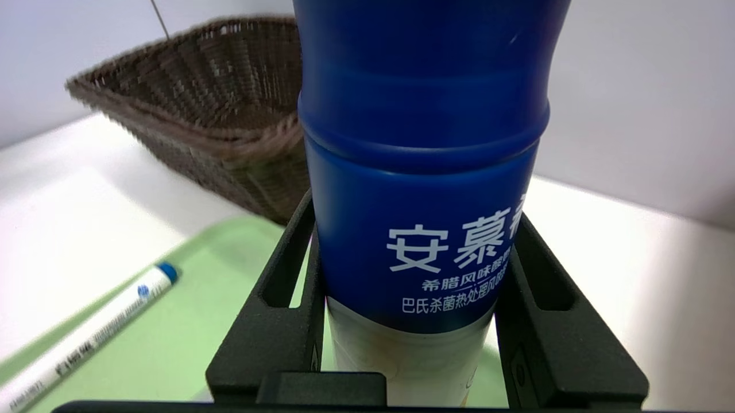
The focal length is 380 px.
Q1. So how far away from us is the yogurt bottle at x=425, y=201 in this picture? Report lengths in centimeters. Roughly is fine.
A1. 7 cm.

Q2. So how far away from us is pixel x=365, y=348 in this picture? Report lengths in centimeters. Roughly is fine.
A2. 10 cm.

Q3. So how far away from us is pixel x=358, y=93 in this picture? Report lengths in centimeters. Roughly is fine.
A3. 6 cm.

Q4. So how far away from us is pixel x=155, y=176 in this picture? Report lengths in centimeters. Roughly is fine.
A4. 40 cm.

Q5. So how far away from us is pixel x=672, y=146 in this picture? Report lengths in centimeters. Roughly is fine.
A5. 23 cm.

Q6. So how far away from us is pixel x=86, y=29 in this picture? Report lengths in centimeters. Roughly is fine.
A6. 49 cm.

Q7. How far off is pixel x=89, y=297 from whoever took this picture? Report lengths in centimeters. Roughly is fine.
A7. 26 cm.

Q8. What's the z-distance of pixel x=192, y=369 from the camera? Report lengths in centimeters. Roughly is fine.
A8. 21 cm.

